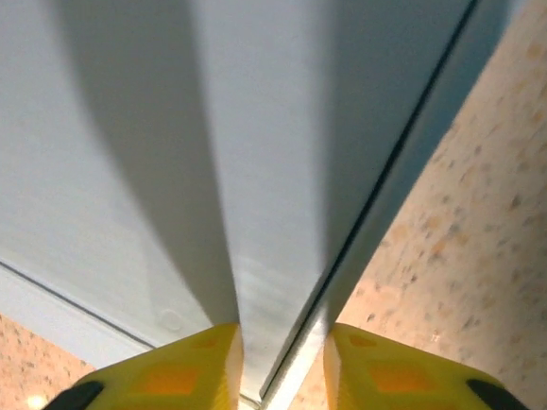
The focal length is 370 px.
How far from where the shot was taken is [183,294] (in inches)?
4.20

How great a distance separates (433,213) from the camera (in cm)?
9.9

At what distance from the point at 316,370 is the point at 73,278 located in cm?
8.7

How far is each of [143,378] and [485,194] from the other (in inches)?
3.54

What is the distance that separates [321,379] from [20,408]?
161mm

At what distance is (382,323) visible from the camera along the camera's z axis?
114 millimetres

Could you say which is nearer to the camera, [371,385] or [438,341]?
[371,385]

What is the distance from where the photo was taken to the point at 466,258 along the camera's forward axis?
0.101 meters

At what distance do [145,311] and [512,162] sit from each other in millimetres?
111

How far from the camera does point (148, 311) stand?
0.375ft

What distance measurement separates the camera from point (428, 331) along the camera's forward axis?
111 millimetres

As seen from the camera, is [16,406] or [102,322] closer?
[102,322]

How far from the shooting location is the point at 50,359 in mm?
165

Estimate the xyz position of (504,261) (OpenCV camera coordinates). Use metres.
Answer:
(0.062, 0.015, 0.098)

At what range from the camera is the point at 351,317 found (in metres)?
0.117

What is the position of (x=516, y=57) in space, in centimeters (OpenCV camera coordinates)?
(5.5, -3.4, 8.3)

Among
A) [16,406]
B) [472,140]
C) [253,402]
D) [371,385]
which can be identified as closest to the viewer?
[371,385]

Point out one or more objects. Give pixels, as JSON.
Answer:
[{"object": "doubled wall", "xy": [274, 116]}]
